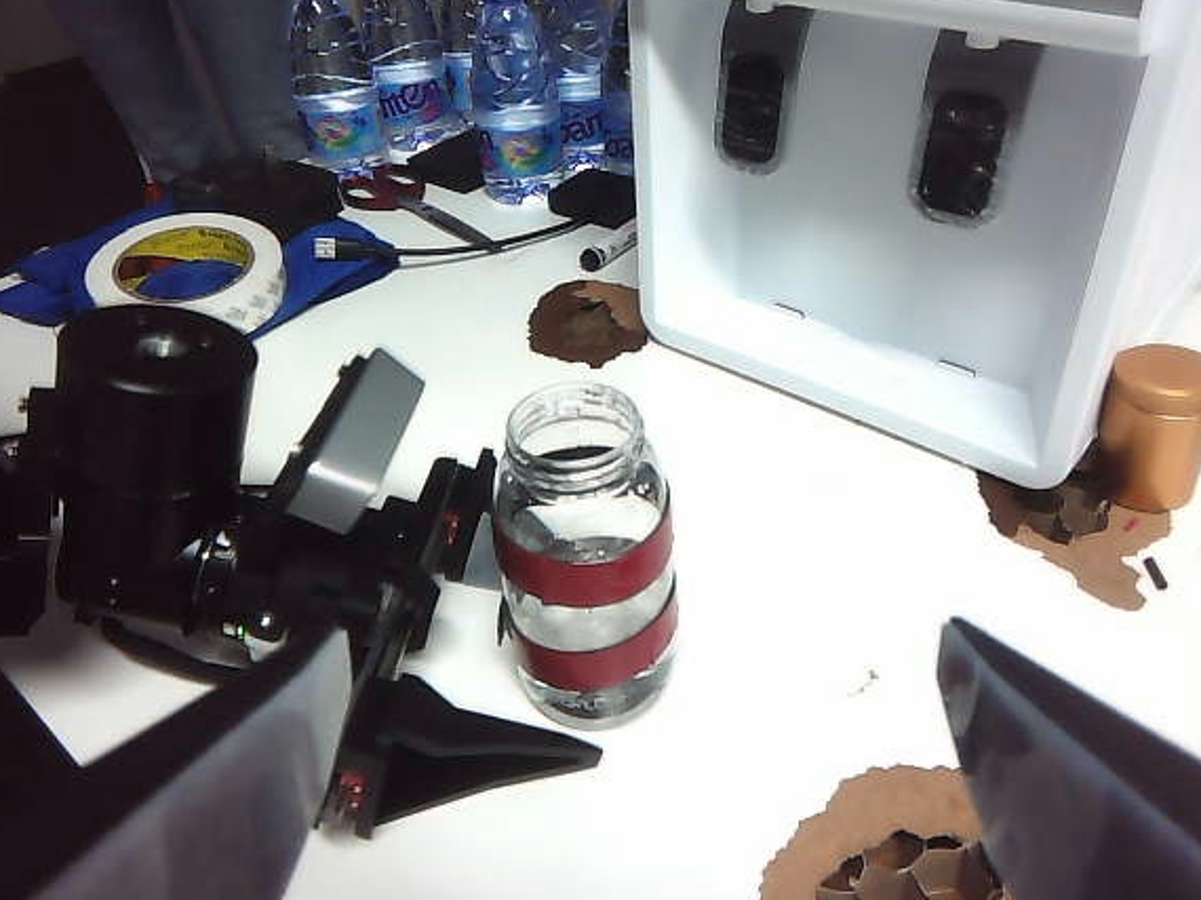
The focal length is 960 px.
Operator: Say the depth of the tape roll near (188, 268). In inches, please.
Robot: about 25.4 inches
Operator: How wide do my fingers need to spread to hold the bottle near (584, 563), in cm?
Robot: about 6.1 centimetres
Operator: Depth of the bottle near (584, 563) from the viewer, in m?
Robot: about 0.320 metres
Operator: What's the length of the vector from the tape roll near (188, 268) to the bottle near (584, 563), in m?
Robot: about 0.451 metres
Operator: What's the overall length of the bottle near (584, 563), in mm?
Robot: about 136 millimetres
